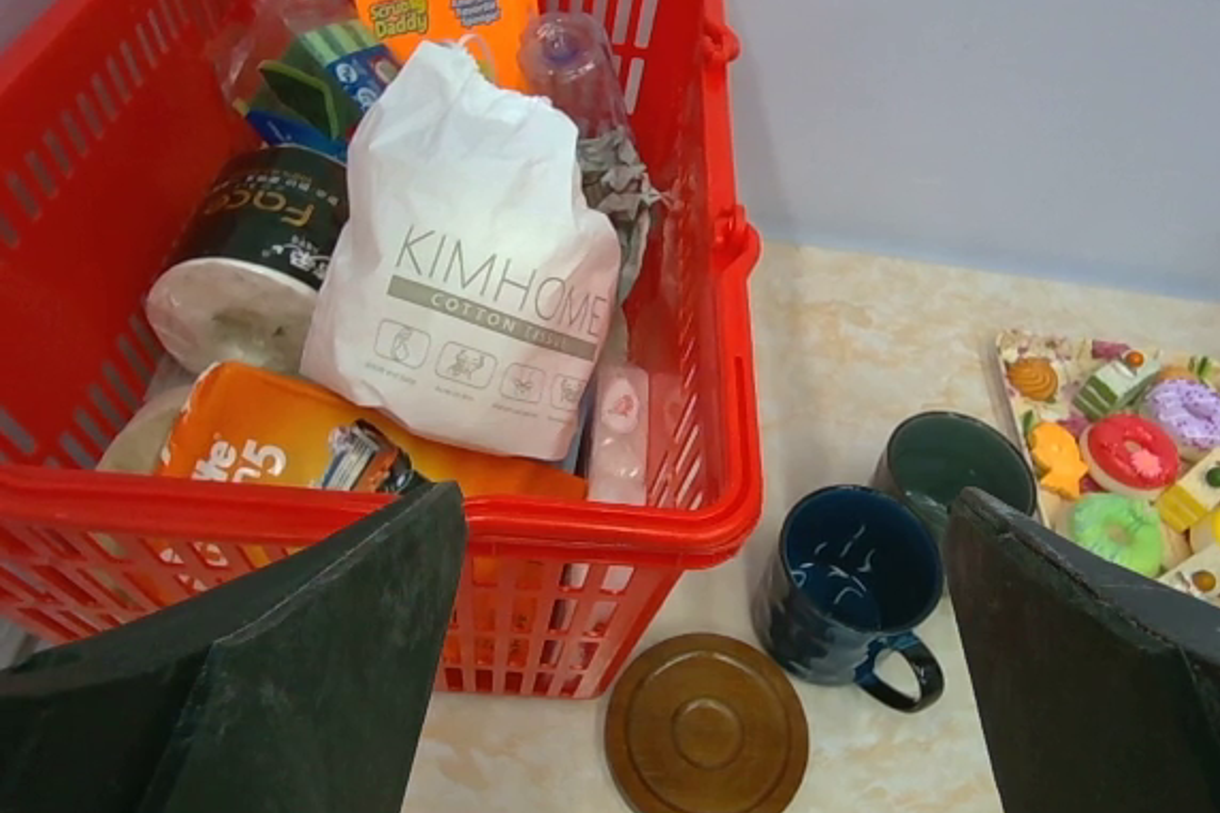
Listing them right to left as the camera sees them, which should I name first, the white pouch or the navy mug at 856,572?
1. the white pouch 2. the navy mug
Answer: 2
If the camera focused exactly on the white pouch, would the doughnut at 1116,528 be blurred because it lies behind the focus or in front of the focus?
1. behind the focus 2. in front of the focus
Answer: 1
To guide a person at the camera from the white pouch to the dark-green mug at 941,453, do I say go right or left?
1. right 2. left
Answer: 1
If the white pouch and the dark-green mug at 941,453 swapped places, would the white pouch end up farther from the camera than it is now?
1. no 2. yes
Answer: 2
